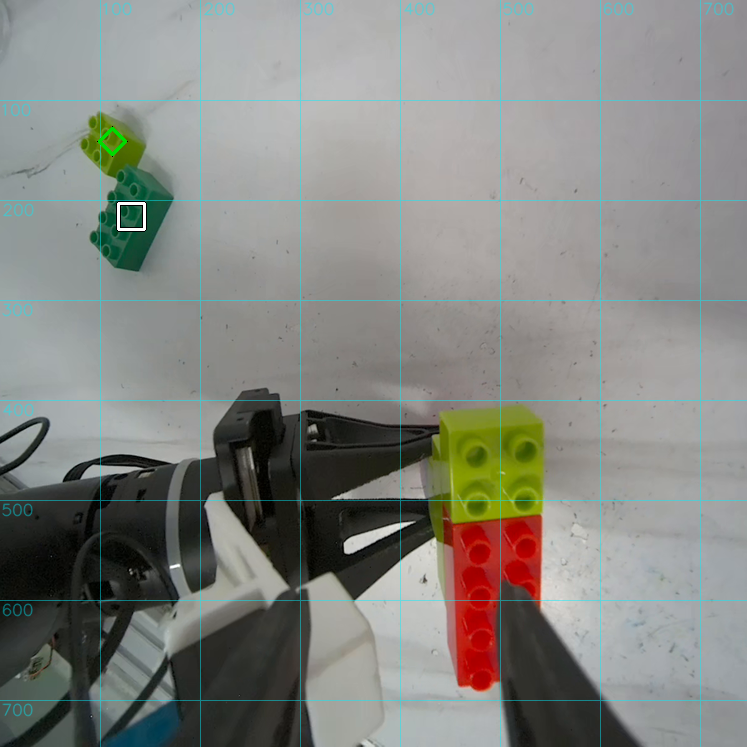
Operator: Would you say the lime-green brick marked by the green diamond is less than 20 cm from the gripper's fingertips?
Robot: no
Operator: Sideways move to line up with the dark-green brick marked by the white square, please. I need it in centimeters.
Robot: 19.4 to the left
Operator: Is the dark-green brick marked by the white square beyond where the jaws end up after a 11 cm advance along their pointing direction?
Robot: yes
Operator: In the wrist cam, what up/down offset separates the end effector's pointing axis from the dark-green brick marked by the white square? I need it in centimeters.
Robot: 4.8 up
